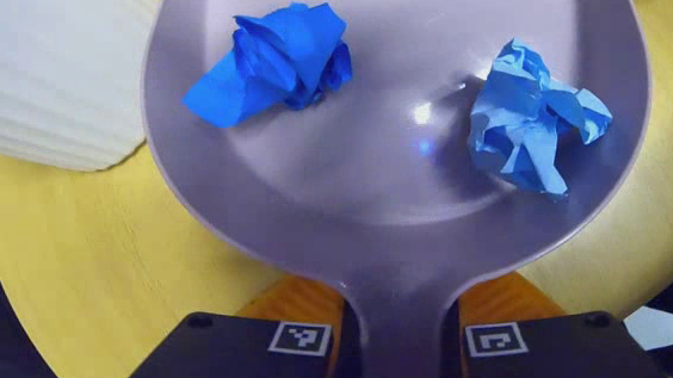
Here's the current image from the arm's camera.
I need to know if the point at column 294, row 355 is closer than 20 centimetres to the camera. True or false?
True.
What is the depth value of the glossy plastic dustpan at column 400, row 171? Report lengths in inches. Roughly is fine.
6 inches.
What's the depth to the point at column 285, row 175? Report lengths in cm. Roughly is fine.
15 centimetres.
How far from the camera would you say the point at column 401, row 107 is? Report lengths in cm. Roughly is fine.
15 centimetres.
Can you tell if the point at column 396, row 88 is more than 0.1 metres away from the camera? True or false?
True.
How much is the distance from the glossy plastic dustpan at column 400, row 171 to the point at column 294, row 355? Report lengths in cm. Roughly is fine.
9 centimetres.
